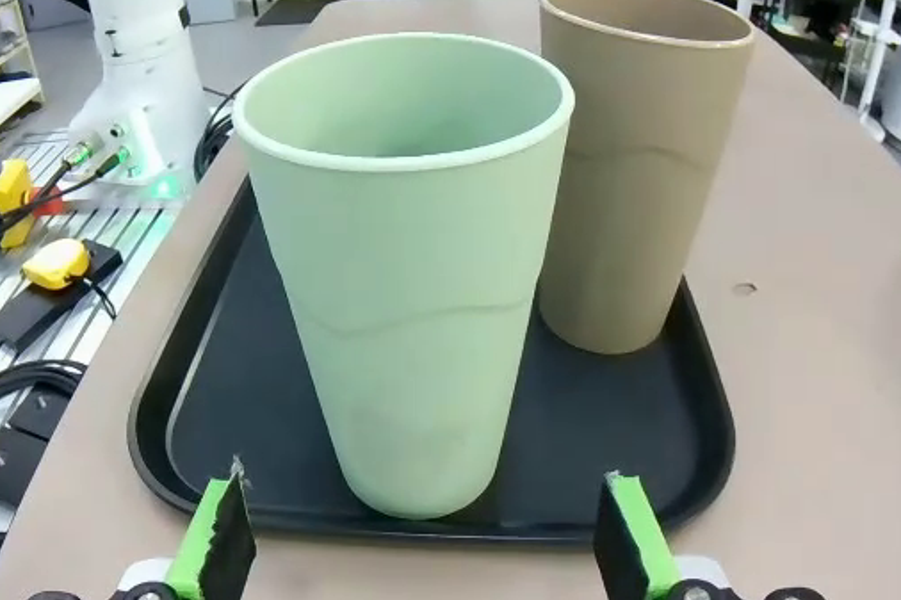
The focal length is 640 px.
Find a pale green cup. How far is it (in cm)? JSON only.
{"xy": [433, 280], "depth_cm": 14.9}
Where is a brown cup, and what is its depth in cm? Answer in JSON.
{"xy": [650, 57], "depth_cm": 19.3}
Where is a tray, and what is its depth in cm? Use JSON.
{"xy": [228, 396], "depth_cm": 29.0}
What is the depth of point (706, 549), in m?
0.222
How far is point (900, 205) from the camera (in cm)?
40.1
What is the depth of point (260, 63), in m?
3.025
